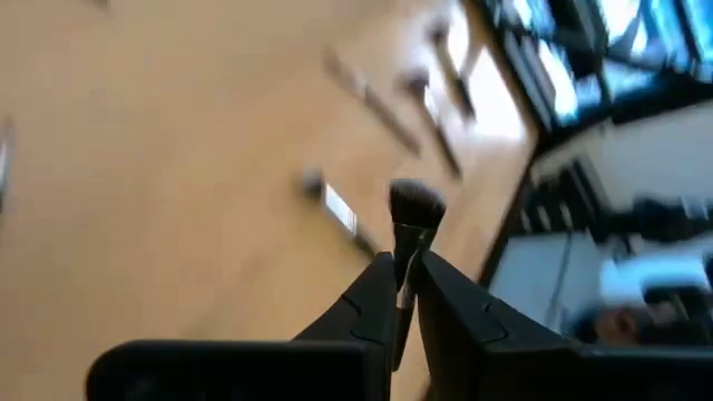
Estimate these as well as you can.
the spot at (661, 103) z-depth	544 mm
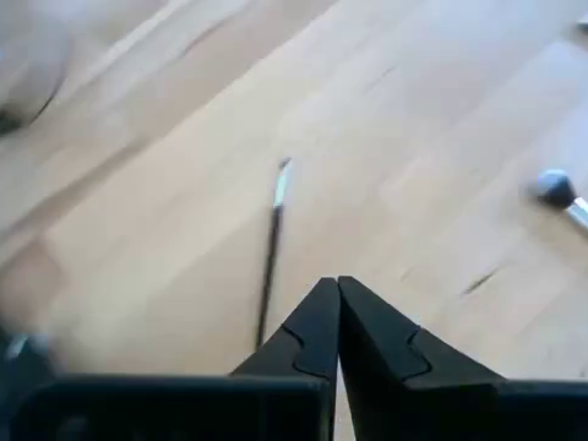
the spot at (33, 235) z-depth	273 mm
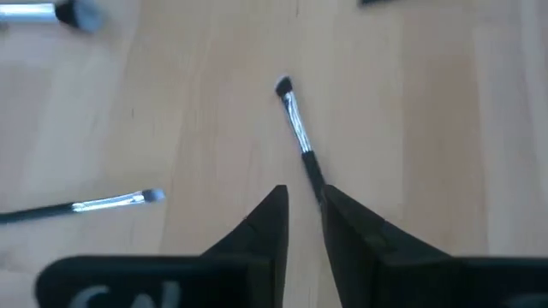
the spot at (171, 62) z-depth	188 mm
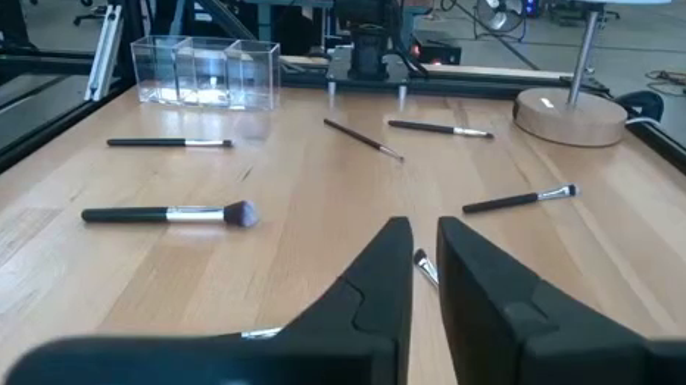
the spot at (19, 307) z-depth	309 mm
